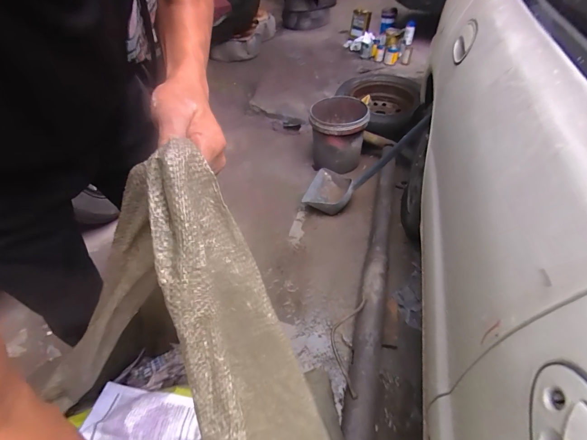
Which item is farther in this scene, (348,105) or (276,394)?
(348,105)

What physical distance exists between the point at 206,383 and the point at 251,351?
5.8 centimetres

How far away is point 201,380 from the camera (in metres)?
0.222

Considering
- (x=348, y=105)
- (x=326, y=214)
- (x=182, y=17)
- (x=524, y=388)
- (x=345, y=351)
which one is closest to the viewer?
(x=524, y=388)

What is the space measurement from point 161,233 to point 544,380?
0.323m

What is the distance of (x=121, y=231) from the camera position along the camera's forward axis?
0.288m

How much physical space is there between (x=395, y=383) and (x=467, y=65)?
883mm

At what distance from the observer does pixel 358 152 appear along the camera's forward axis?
5.255ft

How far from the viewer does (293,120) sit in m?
2.020

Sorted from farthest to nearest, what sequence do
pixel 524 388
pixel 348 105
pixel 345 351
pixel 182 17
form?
pixel 348 105, pixel 345 351, pixel 182 17, pixel 524 388

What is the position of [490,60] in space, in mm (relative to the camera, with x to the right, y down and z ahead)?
(377, -305, 570)

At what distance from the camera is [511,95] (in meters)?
0.443

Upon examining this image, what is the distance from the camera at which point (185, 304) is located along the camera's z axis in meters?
0.218

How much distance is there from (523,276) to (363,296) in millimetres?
743

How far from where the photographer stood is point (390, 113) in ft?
6.310

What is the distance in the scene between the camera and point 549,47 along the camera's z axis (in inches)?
17.39

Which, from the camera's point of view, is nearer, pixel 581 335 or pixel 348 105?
pixel 581 335

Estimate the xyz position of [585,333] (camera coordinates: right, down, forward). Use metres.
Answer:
(0.218, 0.085, 0.223)

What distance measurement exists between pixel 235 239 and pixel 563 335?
277mm

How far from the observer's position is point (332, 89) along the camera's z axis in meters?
2.135

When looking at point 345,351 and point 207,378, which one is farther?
point 345,351

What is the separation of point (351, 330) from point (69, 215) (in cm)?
84.7

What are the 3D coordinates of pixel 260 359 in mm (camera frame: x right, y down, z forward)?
(-31, 131, 278)
